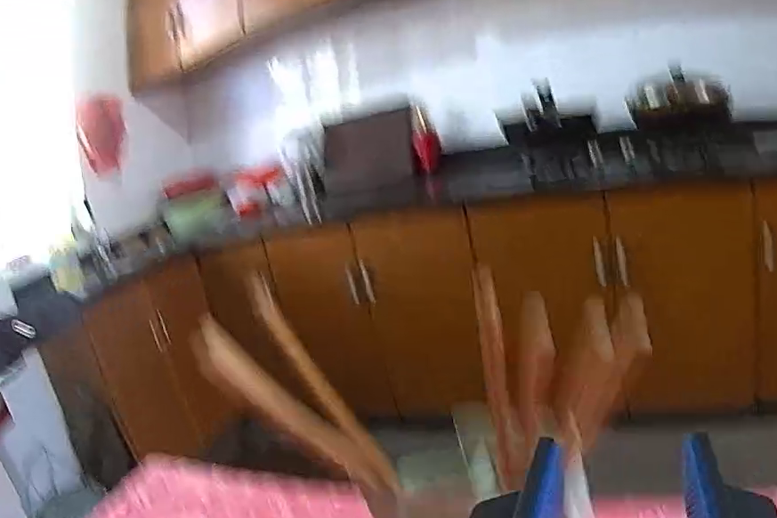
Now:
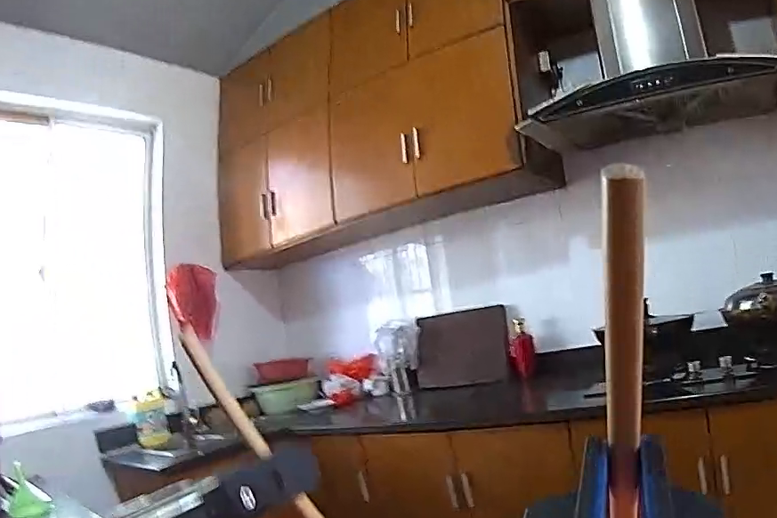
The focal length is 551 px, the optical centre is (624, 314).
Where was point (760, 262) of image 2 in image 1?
[672, 62]
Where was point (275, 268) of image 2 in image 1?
[182, 87]
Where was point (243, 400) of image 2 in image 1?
[153, 226]
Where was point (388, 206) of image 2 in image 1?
[297, 9]
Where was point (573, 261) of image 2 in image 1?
[481, 58]
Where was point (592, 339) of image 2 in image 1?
[498, 139]
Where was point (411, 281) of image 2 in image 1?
[320, 90]
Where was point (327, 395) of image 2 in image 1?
[234, 209]
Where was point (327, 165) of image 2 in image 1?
out of view
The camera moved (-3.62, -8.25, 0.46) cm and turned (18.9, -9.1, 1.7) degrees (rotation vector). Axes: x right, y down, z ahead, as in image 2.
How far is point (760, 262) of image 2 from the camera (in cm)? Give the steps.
Same point in image 1: (672, 62)
Lens distortion: too large to triangulate
Depth ~ 188.8 cm
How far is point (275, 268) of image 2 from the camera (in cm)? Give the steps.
Same point in image 1: (182, 87)
Lens distortion: too large to triangulate
Depth ~ 235.3 cm
